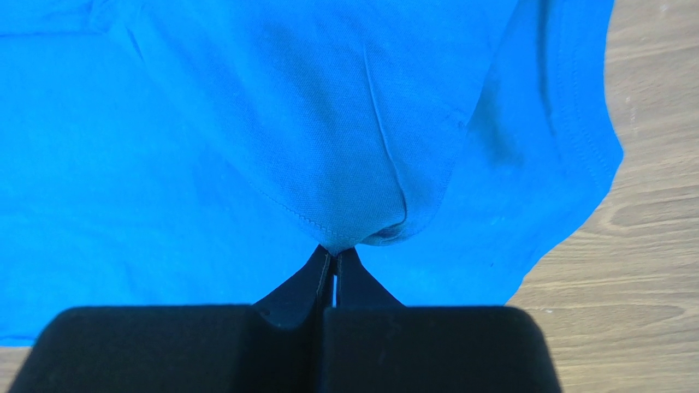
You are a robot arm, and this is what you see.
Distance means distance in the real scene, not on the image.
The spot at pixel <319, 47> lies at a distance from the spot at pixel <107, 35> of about eleven centimetres.
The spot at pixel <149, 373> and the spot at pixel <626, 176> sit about twenty-four centimetres from each other.
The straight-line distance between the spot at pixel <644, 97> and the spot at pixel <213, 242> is twenty-six centimetres.
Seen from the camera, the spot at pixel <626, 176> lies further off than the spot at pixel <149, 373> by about sixteen centimetres.
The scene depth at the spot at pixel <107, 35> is eighteen centimetres.
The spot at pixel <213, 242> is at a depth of twenty-four centimetres.
